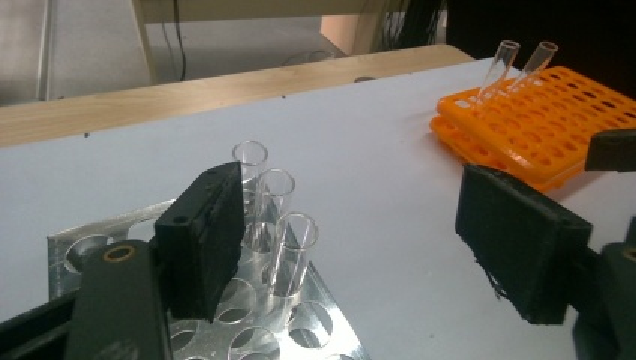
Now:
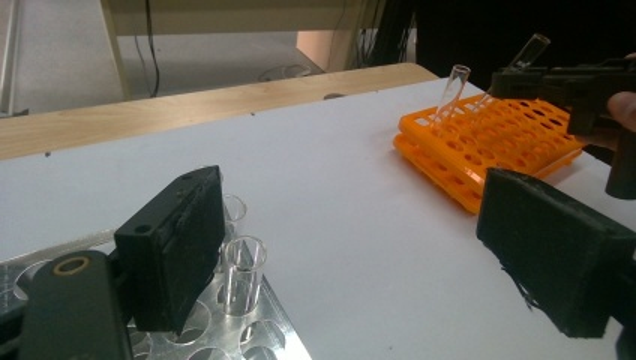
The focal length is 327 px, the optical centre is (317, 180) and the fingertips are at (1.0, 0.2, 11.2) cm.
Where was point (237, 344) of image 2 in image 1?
[283, 324]
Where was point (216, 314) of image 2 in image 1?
[261, 293]
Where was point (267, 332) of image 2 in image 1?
[309, 314]
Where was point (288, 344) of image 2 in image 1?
[336, 326]
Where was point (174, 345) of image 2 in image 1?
[221, 323]
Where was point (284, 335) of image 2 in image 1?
[330, 317]
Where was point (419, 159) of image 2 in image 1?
[457, 143]
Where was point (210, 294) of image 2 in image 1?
[255, 273]
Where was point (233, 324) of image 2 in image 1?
[278, 305]
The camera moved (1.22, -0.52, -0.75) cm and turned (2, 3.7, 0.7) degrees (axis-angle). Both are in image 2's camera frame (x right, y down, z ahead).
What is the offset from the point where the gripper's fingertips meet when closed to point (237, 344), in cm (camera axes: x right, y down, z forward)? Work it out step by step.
Same point in image 1: (283, 324)
Lens distortion: small
Corrected for the turn = (283, 324) rotated by (-2, -3.7, -0.7) degrees = (263, 340)
Disparity in x = 263 - 237 = 26 px
Pixels from centre = 263 - 317 = -54 px
Depth = (focal length * move right - pixels from centre * move ahead) / disparity = (327 * 1.22 - (-54) * (-0.75)) / 26 = (398.94 - 40.5) / 26 = 358.44 / 26 = 13.8 cm
Right of the camera = (x - centre x) * depth / focal length = (237 - 317) * 13.8 / 327 = -3.4 cm
Down from the camera = (y - centre y) * depth / focal length = (344 - 180) * 13.8 / 327 = 6.9 cm
Offset = (right, down, depth) - fingertips = (-3.4, 6.9, 13.8) - (1.0, 0.2, 11.2) = (-4.4, 6.7, 2.6) cm
Would the fingertips close on that exact spot? no
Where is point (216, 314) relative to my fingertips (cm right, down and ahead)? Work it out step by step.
Same point in image 1: (261, 293)
Lens distortion: small
Corrected for the turn = (261, 293) rotated by (-2, -3.7, -0.7) degrees = (240, 308)
Disparity in x = 240 - 216 = 24 px
Pixels from centre = 240 - 317 = -77 px
Depth = (focal length * move right - pixels from centre * move ahead) / disparity = (327 * 1.22 - (-77) * (-0.75)) / 24 = (398.94 - 57.75) / 24 = 341.19 / 24 = 14.2 cm
Right of the camera = (x - centre x) * depth / focal length = (216 - 317) * 14.2 / 327 = -4.4 cm
Down from the camera = (y - centre y) * depth / focal length = (314 - 180) * 14.2 / 327 = 5.8 cm
Offset = (right, down, depth) - fingertips = (-4.4, 5.8, 14.2) - (1.0, 0.2, 11.2) = (-5.4, 5.6, 3.0) cm
Would the fingertips close on that exact spot? no
